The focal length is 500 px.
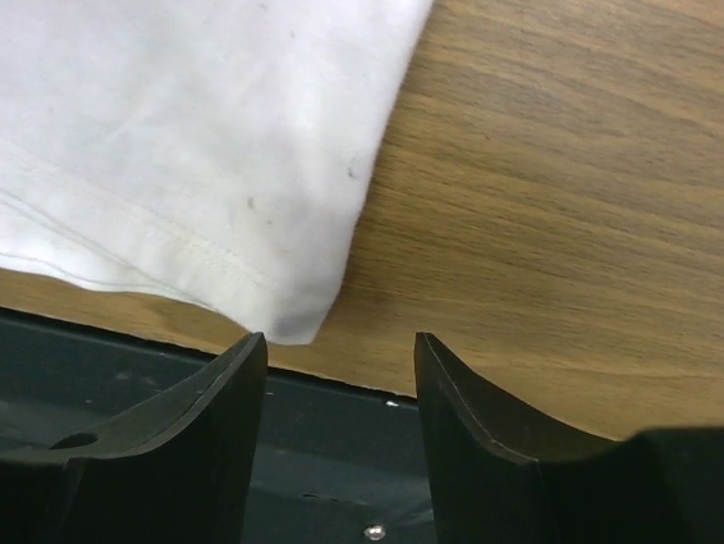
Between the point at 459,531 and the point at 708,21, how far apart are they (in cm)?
13.7

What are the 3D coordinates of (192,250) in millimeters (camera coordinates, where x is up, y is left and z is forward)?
(7, 52, 154)

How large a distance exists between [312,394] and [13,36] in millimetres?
145

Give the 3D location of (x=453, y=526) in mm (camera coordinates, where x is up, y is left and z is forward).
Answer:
(-49, -18, 95)

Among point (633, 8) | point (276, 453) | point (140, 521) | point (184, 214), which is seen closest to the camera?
point (140, 521)

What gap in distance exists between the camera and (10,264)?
16.4 centimetres

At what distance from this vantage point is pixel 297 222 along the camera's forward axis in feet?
0.482

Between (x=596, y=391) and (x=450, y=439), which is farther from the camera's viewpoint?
(x=596, y=391)

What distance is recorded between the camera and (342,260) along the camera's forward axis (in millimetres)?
153

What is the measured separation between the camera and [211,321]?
17.8 centimetres

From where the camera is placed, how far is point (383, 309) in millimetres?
174

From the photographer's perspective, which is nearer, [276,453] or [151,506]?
[151,506]

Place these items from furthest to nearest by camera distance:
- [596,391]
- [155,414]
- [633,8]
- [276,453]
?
[276,453] > [596,391] > [633,8] > [155,414]

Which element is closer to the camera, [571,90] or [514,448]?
[514,448]

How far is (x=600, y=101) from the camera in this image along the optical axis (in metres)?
0.138

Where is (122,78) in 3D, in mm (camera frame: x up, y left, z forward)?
(51, 64, 133)

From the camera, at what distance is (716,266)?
0.162 meters

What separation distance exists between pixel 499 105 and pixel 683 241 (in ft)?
0.249

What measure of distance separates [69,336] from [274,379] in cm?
7.7

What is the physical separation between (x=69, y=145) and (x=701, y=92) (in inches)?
6.94

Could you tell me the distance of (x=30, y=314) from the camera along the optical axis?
180mm

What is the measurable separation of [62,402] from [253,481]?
8.6 cm

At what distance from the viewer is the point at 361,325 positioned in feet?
0.582
